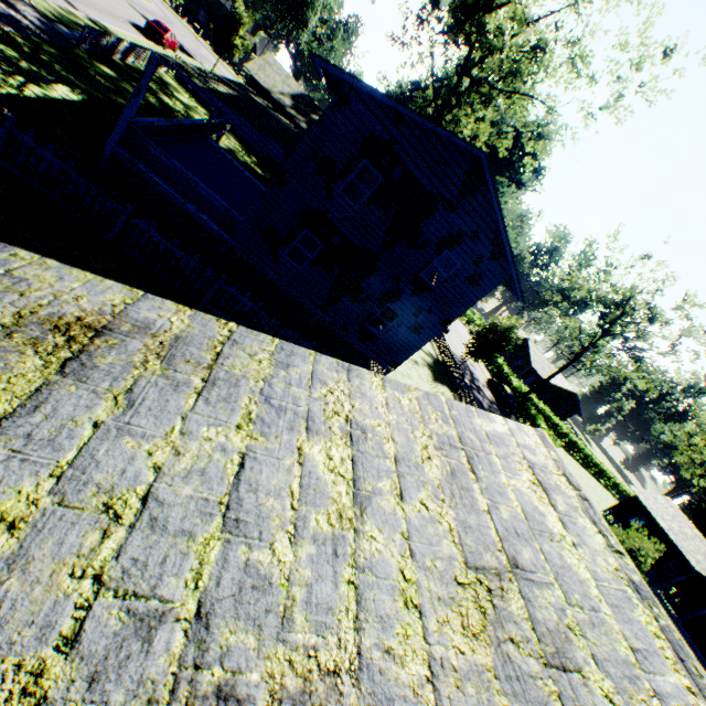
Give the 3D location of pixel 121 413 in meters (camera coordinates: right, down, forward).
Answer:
(-1.26, 0.33, 1.92)

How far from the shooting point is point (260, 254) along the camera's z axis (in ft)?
49.8

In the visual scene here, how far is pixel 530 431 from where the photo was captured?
12.3 ft

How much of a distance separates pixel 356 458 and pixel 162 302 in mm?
1971

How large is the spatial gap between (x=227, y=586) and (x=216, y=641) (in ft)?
0.62

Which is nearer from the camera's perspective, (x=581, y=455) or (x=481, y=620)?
(x=481, y=620)

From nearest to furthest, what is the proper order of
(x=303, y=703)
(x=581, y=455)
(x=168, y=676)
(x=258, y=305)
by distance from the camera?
(x=168, y=676) → (x=303, y=703) → (x=258, y=305) → (x=581, y=455)

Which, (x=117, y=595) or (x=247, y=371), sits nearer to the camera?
(x=117, y=595)

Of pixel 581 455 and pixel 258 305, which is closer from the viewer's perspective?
pixel 258 305

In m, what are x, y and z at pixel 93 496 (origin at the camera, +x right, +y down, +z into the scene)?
(-1.14, 0.63, 1.55)

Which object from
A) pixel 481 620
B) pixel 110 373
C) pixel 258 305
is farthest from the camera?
pixel 258 305

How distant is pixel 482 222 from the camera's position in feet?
48.4

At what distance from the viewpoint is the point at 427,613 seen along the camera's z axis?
5.78ft

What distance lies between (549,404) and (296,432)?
68.7m

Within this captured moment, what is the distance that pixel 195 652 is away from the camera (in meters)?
1.29

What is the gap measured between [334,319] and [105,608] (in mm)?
15938

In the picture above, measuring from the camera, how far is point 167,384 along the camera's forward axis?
2.21 meters

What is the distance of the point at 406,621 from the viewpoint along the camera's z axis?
169 cm

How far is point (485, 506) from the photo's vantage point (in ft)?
8.38

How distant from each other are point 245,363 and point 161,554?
1.42 meters

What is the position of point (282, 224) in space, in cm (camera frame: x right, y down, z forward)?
(-288, -529, 1453)

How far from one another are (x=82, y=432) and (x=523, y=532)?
2807mm

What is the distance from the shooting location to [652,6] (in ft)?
68.8
